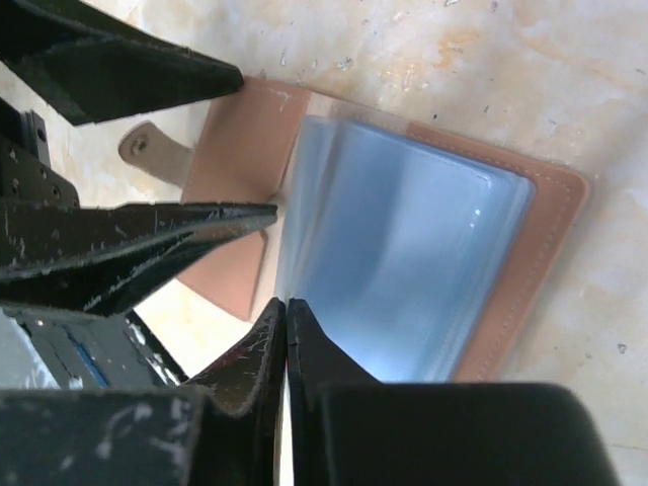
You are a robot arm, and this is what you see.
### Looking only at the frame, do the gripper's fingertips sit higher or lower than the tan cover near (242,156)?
lower

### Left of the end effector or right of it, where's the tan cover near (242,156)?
left

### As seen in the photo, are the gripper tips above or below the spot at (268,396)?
above

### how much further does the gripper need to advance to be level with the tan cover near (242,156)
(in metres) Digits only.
0.080

